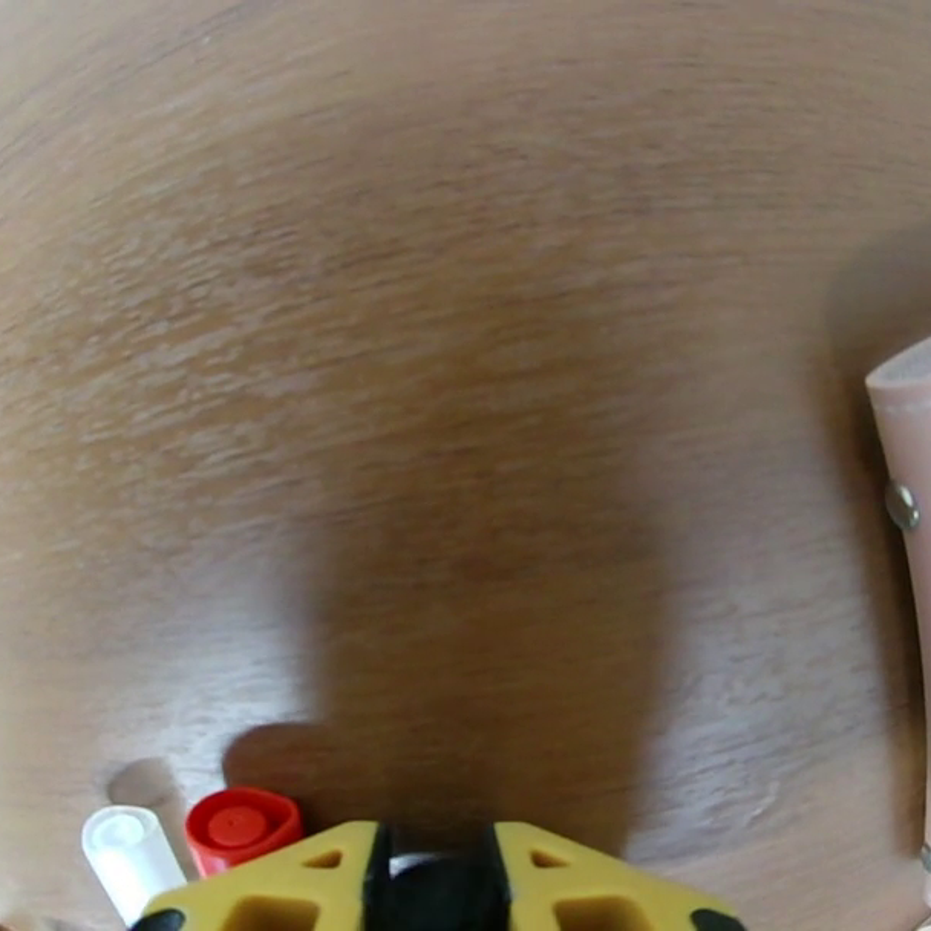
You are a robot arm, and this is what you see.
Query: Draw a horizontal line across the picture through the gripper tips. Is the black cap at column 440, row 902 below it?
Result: yes
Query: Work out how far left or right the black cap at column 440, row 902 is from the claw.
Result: 0.4 cm to the left
